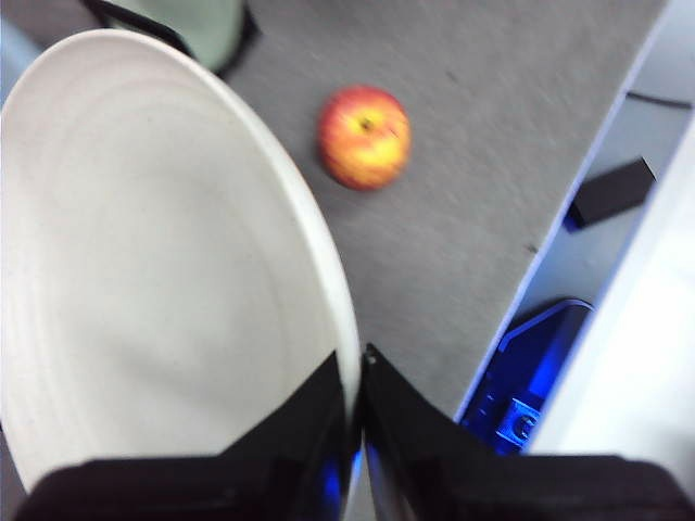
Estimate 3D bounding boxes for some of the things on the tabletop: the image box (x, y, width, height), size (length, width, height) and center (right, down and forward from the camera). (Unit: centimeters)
red yellow apple: [318, 85, 92, 105]; [6.8, 6.4, 7.1]; [1.7, -8.3, 37.7] cm

